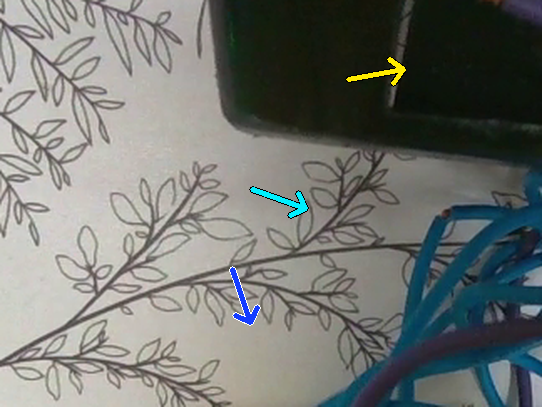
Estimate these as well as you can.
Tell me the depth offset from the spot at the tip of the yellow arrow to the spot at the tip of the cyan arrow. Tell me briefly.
Estimated 3.7 centimetres.
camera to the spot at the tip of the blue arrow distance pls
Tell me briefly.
About 9.3 centimetres from the camera.
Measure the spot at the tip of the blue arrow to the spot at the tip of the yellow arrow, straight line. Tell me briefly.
Just about 5.0 centimetres.
